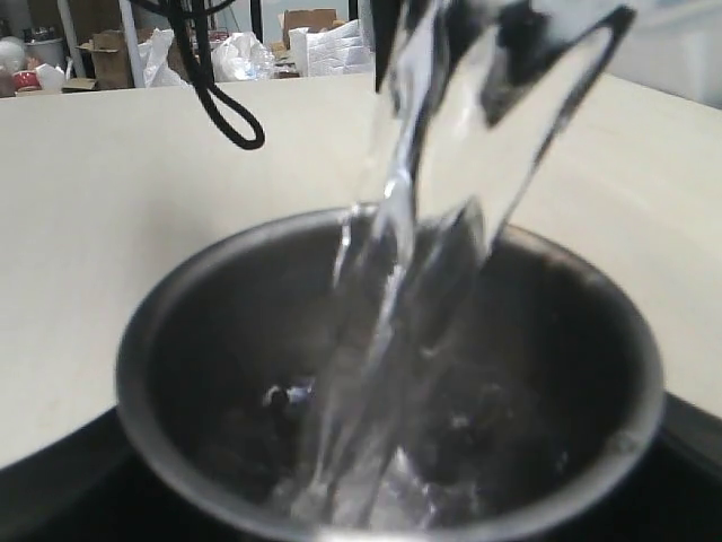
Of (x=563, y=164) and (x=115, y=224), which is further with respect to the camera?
(x=563, y=164)

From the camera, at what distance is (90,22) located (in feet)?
7.44

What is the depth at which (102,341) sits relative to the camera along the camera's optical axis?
20.1cm

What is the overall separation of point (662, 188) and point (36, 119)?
1.462 ft

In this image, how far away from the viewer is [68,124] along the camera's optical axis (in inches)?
16.80

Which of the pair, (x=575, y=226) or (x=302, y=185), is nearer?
(x=575, y=226)

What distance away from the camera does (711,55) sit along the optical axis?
0.46 meters

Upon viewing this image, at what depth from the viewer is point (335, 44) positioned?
8.501 ft

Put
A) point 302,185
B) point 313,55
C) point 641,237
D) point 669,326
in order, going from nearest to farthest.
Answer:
point 669,326, point 641,237, point 302,185, point 313,55

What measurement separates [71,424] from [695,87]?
0.51 metres

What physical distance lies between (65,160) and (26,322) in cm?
18.2

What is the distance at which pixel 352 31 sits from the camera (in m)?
2.62

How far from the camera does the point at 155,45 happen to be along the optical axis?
10.038ft

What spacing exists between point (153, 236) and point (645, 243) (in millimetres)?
233

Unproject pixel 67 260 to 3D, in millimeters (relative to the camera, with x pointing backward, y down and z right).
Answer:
(-251, 6, -131)

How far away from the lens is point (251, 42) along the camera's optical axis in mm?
2971

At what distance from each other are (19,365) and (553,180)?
0.28 m

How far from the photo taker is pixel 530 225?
0.28 metres

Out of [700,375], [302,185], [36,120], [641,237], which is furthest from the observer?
[36,120]

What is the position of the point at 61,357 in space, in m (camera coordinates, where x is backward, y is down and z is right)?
(-0.194, 0.038, -0.103)

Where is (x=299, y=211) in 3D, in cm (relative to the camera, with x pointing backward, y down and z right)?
(-29.2, -1.9, -3.2)

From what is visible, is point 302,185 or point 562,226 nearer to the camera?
point 562,226

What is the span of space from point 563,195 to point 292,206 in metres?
0.15
